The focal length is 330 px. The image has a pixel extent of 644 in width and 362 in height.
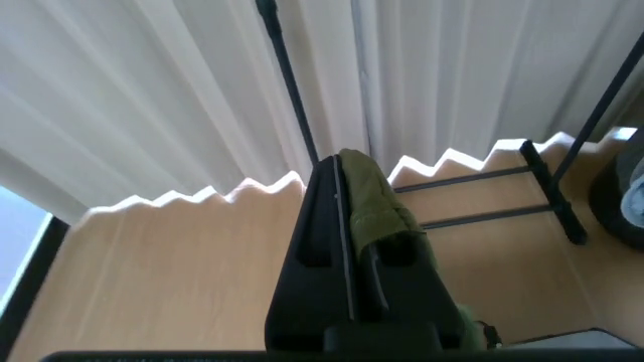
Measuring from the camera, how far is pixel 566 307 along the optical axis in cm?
92.9

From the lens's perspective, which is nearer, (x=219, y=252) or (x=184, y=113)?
(x=184, y=113)

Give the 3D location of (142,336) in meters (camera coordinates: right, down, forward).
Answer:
(-0.640, 0.567, 1.161)

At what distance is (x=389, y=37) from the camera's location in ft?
2.832

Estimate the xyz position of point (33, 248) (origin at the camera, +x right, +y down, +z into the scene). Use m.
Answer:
(-1.219, 0.299, 1.374)

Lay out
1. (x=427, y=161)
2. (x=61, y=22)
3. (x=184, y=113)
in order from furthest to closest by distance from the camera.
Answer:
(x=427, y=161) > (x=184, y=113) > (x=61, y=22)

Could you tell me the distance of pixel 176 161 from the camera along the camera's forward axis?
1.214 m

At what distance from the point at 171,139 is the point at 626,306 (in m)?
1.455

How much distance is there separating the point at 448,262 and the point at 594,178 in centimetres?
58.9

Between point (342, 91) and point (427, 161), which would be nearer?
point (342, 91)

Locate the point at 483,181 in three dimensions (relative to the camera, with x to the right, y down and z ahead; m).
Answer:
(0.601, 0.010, 1.207)

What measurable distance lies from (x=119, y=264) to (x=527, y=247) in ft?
5.047

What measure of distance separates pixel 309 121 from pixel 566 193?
35.82 inches

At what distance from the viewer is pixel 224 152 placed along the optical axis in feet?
4.092

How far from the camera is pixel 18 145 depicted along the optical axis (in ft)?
3.687

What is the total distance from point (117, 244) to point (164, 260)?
0.271m

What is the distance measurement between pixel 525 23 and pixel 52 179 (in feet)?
5.579

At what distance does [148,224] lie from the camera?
1424mm

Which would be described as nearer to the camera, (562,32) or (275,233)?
(562,32)

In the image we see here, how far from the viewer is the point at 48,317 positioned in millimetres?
1288

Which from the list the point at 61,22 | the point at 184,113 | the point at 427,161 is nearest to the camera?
the point at 61,22

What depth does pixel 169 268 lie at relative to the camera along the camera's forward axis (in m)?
1.289

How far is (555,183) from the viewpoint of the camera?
3.606 ft
